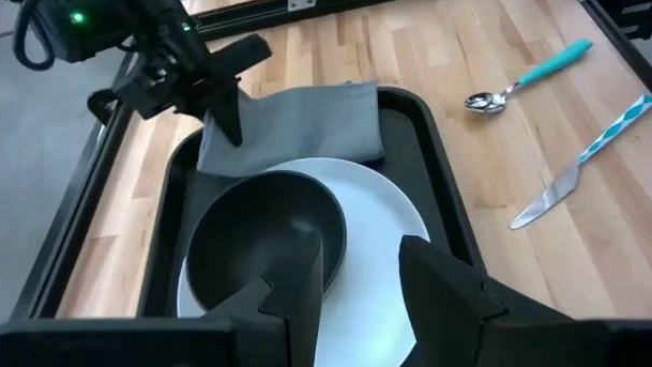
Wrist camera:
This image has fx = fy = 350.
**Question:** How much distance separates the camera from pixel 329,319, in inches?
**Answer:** 13.1in, roughly.

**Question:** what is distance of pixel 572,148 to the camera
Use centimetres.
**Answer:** 37.6cm or so.

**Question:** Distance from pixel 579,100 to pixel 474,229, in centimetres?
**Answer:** Around 21.7cm.

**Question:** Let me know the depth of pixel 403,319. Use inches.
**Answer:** That's 12.3in.

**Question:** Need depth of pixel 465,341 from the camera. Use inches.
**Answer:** It's 2.5in away.

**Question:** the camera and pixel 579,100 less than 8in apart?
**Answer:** No.

